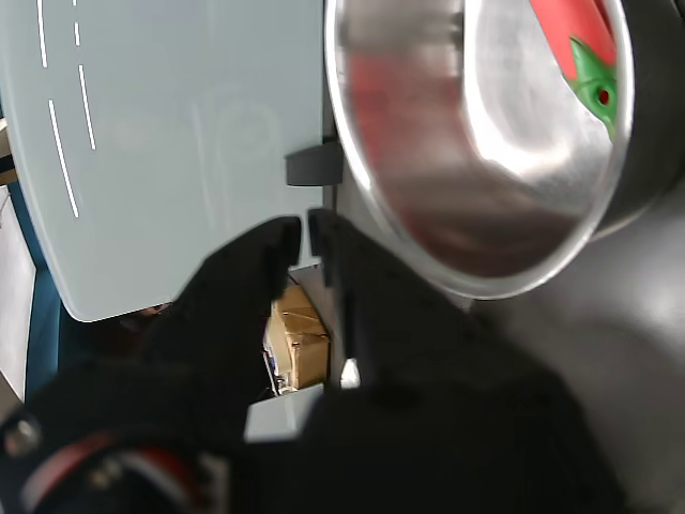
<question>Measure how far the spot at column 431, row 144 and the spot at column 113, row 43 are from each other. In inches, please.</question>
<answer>about 12.9in</answer>
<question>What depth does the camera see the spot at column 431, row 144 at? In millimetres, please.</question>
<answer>about 288mm</answer>
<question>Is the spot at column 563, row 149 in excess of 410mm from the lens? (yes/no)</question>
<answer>no</answer>
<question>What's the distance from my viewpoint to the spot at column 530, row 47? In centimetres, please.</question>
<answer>about 23.1cm</answer>
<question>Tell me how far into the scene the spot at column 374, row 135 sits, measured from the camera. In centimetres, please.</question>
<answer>about 28.3cm</answer>
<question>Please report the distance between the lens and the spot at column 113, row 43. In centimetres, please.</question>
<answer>about 37.4cm</answer>
